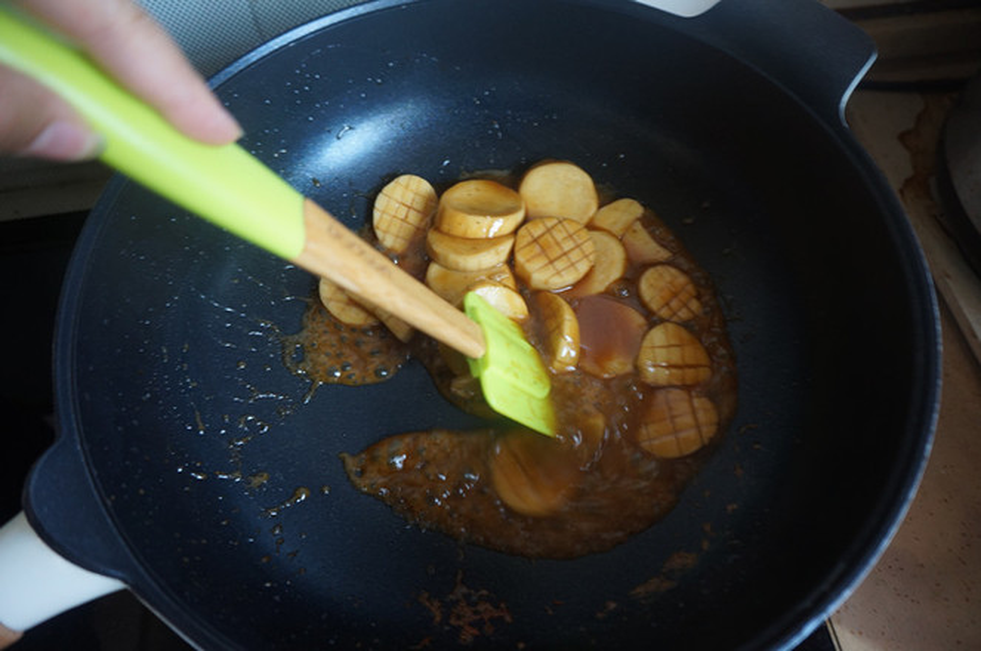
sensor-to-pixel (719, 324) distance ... 31.7 cm
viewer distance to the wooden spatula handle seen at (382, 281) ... 24.4 cm
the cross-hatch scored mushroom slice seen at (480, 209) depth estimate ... 32.6 cm
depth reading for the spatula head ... 29.2 cm
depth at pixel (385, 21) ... 31.8 cm
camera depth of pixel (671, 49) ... 31.3 cm
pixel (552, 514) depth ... 29.1 cm
